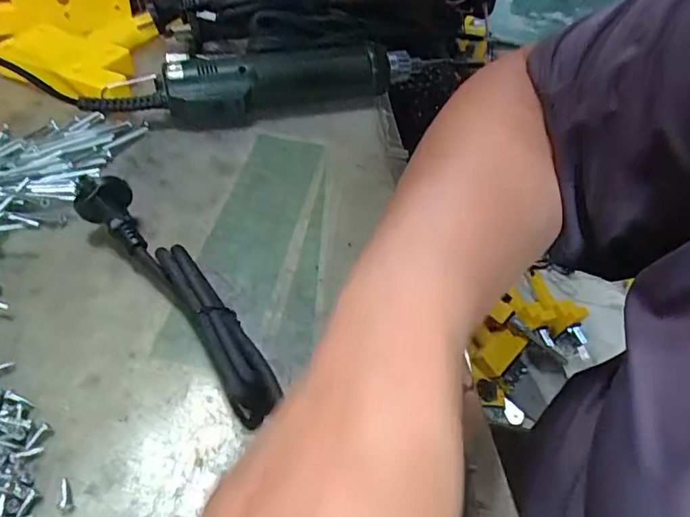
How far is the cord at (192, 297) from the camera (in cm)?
27.7
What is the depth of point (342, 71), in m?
0.410
